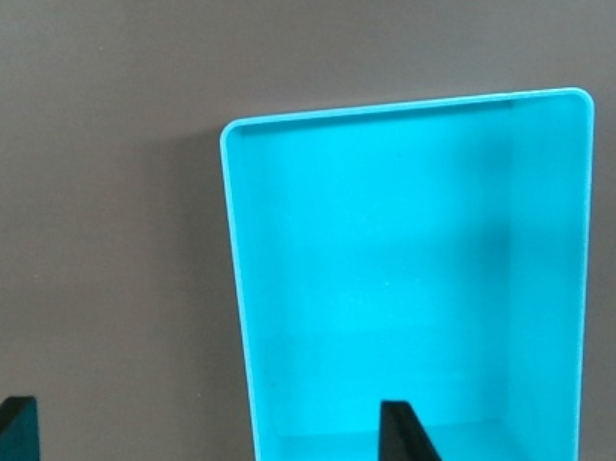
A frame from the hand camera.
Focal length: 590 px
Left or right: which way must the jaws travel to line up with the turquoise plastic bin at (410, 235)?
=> Right, I think.
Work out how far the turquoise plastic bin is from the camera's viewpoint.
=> It's about 495 mm away.
